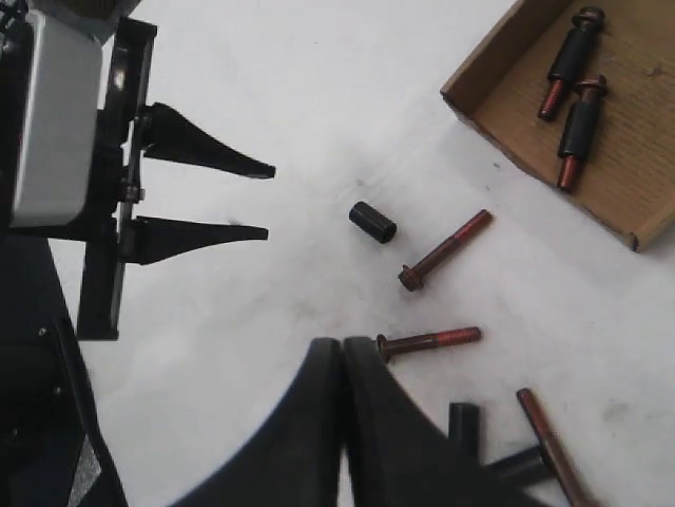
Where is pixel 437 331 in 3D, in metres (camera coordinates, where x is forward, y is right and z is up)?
(0.347, 0.066, -0.067)

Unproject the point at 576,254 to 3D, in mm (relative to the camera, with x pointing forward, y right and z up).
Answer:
(316, 145, -14)

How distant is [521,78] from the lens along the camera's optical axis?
360mm

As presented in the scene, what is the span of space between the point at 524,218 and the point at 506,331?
2.89 inches

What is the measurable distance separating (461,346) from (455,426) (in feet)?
0.160

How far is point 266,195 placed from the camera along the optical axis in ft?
1.491

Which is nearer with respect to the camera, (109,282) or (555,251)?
(109,282)

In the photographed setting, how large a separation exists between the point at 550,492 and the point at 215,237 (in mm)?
233

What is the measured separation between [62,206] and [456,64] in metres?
0.303

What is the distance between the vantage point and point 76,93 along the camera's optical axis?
0.181 m

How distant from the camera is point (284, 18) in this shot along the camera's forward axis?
0.501 metres

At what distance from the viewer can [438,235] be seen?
14.34 inches

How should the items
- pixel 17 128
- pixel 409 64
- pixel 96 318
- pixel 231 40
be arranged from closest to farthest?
1. pixel 17 128
2. pixel 96 318
3. pixel 409 64
4. pixel 231 40

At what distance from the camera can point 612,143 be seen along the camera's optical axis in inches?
12.65

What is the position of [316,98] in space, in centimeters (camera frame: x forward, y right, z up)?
(45.4, -1.8, 11.5)

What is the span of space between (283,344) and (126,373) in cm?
17.8

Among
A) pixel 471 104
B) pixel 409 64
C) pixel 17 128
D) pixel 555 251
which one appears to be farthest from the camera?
pixel 409 64

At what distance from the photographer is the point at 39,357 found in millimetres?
510

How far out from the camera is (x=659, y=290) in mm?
290

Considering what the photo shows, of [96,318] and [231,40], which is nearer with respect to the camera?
[96,318]

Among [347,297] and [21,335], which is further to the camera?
[21,335]

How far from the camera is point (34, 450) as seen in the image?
1.669 feet

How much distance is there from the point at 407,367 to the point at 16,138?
0.265 metres
